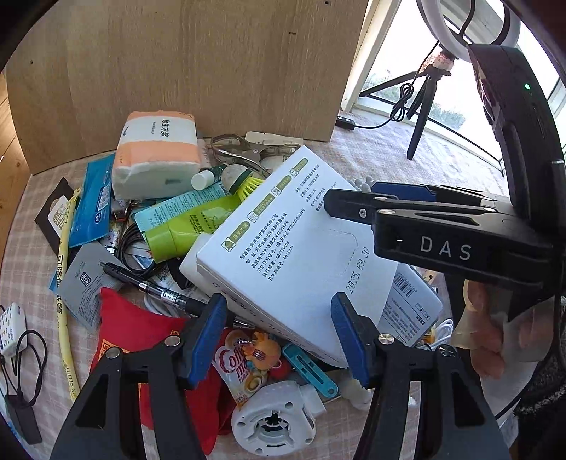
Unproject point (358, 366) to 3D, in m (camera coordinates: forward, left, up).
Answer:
(0.068, -0.030, -0.047)

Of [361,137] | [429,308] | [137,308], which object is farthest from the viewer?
[361,137]

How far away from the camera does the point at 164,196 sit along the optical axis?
0.591ft

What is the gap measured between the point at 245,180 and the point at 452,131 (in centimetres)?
66.6

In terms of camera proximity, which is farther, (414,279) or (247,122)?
(247,122)

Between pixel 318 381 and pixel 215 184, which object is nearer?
pixel 318 381

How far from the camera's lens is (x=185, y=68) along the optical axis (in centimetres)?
17.0

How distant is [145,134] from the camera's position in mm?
156

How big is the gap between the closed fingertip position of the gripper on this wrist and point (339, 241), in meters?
0.052

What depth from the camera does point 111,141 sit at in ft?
0.693

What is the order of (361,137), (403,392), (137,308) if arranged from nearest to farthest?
(403,392)
(137,308)
(361,137)

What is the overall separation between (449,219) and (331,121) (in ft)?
0.821

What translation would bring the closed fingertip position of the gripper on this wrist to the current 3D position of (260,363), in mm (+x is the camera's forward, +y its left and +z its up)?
(9, 14, -55)

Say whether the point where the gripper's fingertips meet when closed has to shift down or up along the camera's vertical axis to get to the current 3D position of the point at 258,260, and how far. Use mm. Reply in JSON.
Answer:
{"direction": "up", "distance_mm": 24}

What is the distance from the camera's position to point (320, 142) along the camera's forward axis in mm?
287

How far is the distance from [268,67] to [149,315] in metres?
0.269

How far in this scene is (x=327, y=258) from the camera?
0.429 ft

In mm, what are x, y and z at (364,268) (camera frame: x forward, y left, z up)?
(139, -58, -20)

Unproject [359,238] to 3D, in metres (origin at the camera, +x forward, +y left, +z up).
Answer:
(0.146, -0.056, 0.001)

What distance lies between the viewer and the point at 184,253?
155mm

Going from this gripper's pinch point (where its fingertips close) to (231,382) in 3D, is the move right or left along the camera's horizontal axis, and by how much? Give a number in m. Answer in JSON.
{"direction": "left", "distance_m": 0.032}

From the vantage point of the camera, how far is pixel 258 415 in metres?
0.105

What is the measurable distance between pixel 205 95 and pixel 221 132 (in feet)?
0.190

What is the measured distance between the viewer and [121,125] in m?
0.200

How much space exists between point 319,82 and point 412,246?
24.2 cm

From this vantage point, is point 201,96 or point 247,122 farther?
point 247,122

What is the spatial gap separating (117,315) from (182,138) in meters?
0.159
